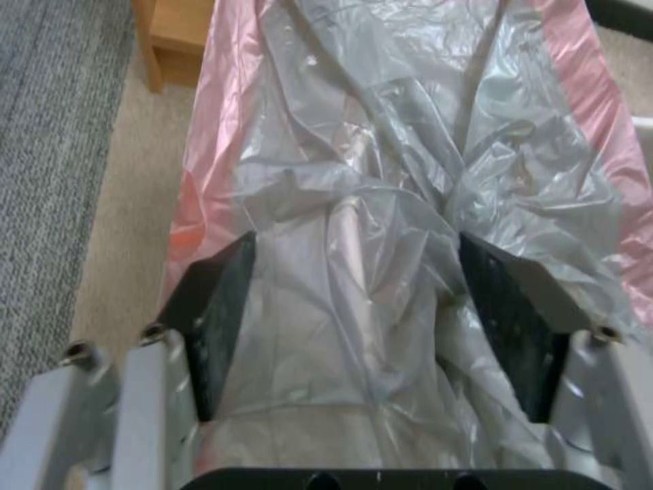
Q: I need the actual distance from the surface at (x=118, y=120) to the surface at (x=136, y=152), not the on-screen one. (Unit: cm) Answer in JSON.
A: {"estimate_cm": 4.1}
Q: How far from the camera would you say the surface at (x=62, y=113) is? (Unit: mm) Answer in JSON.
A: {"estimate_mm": 389}
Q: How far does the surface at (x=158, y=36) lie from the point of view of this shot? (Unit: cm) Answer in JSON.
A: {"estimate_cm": 37.2}
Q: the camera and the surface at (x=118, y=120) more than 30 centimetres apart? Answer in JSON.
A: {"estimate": true}
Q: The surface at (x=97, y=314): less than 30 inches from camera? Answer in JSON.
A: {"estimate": true}
